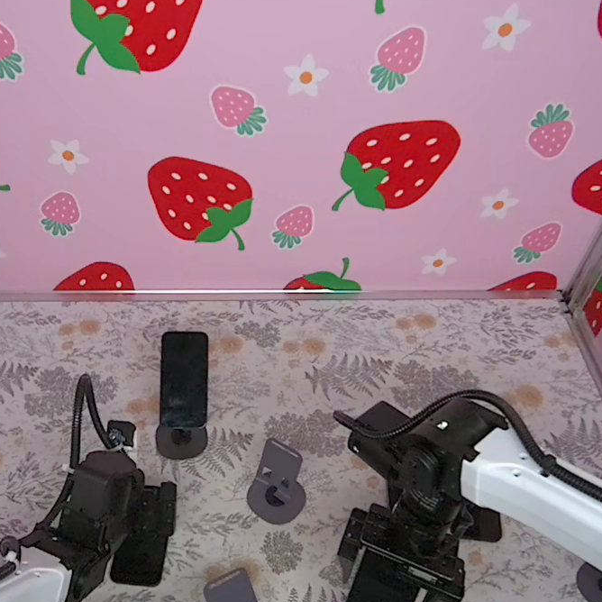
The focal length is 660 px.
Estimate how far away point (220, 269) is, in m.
1.23
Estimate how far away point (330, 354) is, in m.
1.15
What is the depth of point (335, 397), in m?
1.09
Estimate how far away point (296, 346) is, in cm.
116.1
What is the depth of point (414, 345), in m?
1.16
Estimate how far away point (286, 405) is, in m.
1.08
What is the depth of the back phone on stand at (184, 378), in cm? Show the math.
Edge pixels: (184, 332), (184, 425)
Physical size ≈ 14.0 cm
Apparent size = 425 - 332 = 93 px
Depth = focal length · physical size / apparent size = 660 · 14.0 / 93 = 99.4 cm
